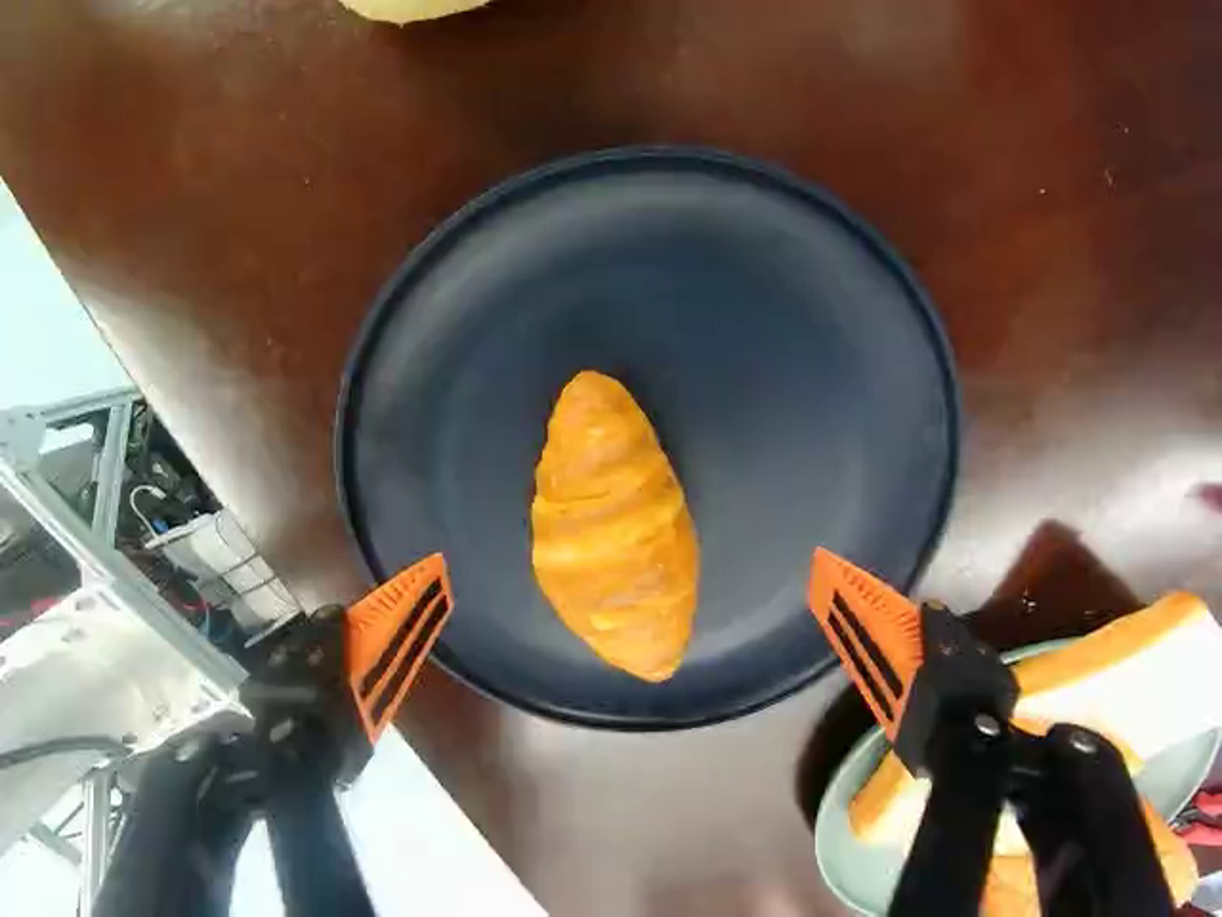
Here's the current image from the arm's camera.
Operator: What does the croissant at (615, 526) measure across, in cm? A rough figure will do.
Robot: 6 centimetres
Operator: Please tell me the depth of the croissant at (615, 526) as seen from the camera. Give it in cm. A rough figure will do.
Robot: 16 centimetres
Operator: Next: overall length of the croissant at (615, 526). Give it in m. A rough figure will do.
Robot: 0.12 metres
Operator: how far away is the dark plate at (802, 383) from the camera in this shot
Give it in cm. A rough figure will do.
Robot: 18 centimetres
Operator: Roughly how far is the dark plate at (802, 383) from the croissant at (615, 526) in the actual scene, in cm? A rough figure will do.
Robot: 10 centimetres
